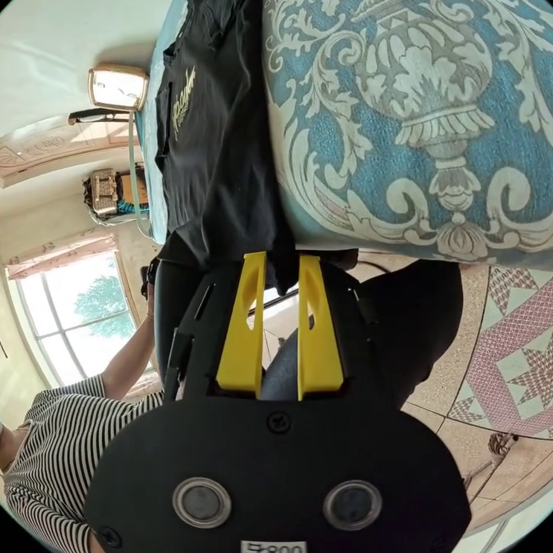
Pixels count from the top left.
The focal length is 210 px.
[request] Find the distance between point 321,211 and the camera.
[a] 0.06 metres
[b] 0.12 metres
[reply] b
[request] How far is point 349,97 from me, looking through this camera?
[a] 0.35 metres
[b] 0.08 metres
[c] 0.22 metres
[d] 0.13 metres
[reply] b
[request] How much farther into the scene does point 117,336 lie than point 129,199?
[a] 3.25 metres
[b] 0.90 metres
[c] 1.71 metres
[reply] b
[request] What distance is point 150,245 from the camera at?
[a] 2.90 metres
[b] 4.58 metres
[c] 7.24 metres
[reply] a
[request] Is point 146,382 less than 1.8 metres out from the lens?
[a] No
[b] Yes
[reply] a
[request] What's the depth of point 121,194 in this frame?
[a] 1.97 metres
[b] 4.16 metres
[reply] a
